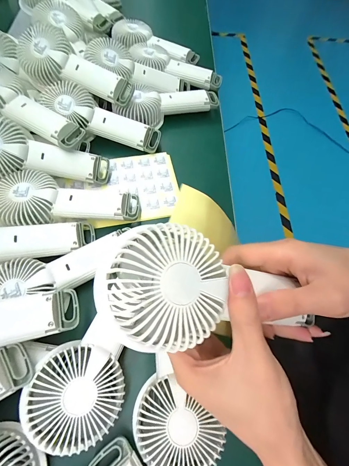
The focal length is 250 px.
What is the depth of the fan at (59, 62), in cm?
37.1
